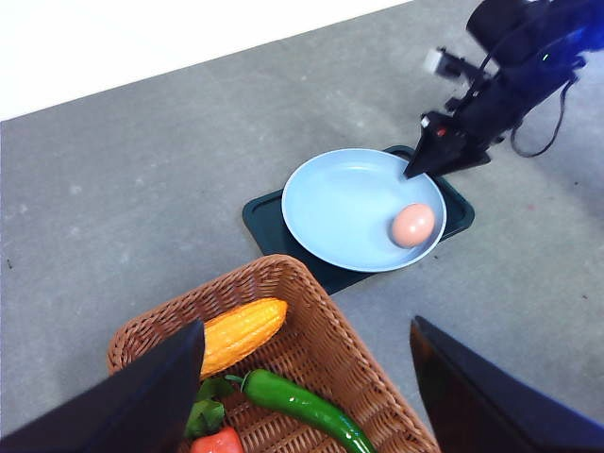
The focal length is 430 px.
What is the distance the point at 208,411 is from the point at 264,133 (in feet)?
1.411

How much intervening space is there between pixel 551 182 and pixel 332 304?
40.4cm

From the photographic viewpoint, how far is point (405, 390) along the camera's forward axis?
426mm

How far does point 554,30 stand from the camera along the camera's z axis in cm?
39.8

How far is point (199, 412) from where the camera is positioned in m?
0.356

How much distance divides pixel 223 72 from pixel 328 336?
55.3 centimetres

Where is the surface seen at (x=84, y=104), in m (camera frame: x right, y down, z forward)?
(-0.374, -0.198, 0.702)

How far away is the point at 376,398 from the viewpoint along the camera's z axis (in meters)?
0.371

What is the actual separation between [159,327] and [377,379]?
208mm

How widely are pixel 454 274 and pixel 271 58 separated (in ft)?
1.735

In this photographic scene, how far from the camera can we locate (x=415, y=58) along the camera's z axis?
810 millimetres

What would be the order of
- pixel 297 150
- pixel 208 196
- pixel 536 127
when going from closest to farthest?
pixel 208 196
pixel 297 150
pixel 536 127

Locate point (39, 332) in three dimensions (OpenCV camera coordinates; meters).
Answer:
(-0.291, 0.113, 0.457)

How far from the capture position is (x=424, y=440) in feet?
1.124

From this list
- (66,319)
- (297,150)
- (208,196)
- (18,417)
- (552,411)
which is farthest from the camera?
(297,150)

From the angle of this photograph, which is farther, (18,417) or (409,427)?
(18,417)

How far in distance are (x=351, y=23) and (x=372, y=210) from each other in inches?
20.27

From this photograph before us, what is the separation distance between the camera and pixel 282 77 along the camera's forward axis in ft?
2.503

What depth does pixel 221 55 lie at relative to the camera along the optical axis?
2.624ft

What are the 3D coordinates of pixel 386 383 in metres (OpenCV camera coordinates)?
(0.062, 0.135, 0.369)

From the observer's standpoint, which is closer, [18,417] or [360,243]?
[18,417]

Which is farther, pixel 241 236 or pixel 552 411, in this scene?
pixel 241 236

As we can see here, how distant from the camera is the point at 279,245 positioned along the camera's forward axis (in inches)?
20.79
